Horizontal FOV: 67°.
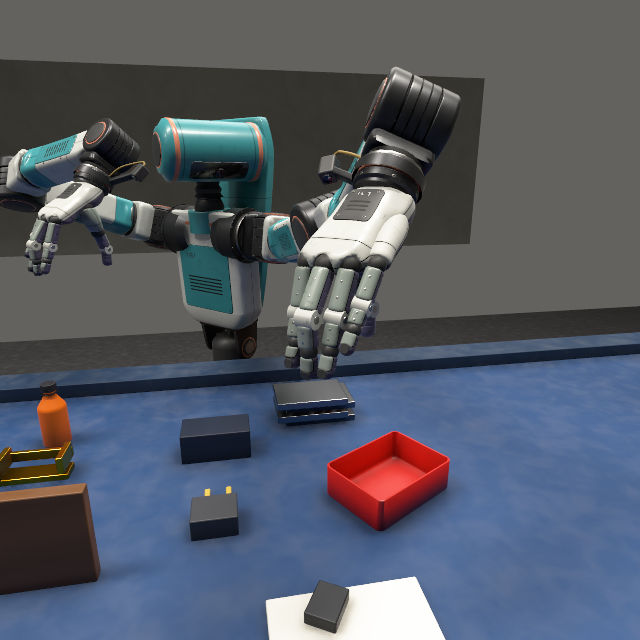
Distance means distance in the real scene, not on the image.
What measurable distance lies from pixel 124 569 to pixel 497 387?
794mm

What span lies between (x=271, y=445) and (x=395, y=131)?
56.9 cm

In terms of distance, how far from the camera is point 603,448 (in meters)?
0.814

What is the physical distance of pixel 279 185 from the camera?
860.0 centimetres

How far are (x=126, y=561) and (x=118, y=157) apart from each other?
64.5cm

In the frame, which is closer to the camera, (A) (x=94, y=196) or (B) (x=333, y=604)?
(B) (x=333, y=604)

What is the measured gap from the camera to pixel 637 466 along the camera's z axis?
2.506ft

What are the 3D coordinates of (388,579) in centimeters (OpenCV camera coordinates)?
(7.8, 29.7, 55.1)

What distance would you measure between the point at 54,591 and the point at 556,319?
485.5 cm

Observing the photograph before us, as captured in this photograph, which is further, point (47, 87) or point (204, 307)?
point (47, 87)

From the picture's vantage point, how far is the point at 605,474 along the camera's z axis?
743 mm

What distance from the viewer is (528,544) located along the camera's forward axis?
603 mm

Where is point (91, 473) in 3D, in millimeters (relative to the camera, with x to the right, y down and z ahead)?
(-354, 238, 745)

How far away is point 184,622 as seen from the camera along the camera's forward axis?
49.8cm

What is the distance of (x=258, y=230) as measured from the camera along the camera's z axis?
1.044 metres

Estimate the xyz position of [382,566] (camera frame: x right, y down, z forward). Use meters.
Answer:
(0.074, 0.291, 0.569)

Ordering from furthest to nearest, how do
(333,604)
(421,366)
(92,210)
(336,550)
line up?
(421,366) → (92,210) → (336,550) → (333,604)

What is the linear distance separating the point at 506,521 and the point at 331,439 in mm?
309

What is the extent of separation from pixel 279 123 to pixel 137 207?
775.1 cm

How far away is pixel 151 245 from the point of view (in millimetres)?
1269

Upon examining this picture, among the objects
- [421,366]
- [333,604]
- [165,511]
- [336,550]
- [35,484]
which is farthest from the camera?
[421,366]

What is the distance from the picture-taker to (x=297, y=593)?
1.747 feet

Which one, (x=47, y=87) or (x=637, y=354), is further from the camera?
(x=47, y=87)
